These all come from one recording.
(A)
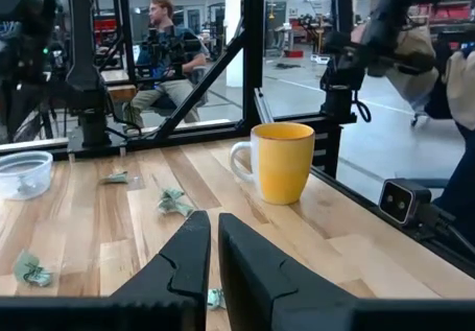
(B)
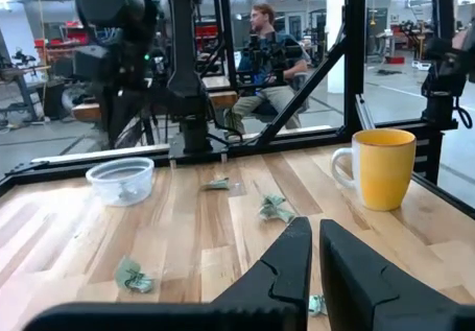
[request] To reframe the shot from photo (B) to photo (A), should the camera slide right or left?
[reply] right
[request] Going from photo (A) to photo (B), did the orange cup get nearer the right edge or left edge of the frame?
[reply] right edge
